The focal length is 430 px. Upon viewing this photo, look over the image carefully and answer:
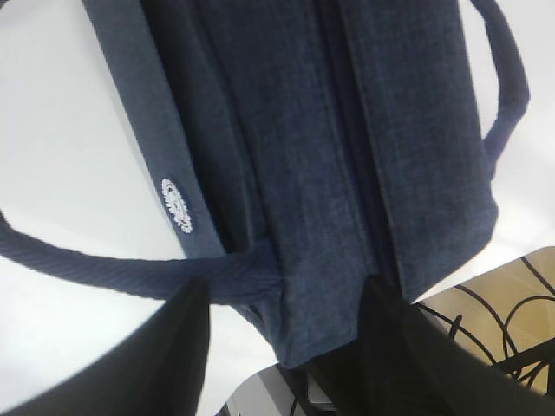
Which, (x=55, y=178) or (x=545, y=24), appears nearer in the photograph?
(x=55, y=178)

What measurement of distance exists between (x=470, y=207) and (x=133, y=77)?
0.17 meters

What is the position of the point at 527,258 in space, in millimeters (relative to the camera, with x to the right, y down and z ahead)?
(251, 65, 433)

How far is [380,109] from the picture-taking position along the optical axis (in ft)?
0.48

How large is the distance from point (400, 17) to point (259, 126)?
0.202ft

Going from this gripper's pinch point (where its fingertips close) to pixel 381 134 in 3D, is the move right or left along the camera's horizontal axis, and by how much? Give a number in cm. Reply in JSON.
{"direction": "right", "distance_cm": 3.3}

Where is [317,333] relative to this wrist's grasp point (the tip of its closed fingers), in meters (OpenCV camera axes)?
(0.011, 0.011, 0.022)

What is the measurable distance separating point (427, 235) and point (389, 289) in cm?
5.5

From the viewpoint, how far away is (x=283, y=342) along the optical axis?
138mm

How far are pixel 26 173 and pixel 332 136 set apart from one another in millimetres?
227

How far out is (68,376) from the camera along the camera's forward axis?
303 mm

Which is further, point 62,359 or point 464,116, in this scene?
point 62,359

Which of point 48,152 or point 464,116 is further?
point 48,152

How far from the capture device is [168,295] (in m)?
0.13

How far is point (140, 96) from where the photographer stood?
0.696 feet

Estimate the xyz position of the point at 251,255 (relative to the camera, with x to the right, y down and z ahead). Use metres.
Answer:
(-0.008, 0.018, 0.127)

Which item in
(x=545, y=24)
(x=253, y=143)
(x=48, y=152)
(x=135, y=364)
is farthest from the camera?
(x=545, y=24)

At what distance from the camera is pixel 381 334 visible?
0.321ft

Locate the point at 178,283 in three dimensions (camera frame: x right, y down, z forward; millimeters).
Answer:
(-29, 27, 126)

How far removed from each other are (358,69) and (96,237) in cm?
22.9

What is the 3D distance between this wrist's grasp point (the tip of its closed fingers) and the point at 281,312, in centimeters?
1.3

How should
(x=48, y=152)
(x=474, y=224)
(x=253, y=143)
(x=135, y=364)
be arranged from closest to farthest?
1. (x=135, y=364)
2. (x=253, y=143)
3. (x=474, y=224)
4. (x=48, y=152)

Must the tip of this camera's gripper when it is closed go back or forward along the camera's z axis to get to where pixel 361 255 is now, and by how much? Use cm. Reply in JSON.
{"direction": "forward", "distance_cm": 3.0}

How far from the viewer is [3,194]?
0.904ft

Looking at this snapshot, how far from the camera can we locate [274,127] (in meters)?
0.12

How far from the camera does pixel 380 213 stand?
152 mm

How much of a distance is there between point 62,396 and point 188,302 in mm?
36
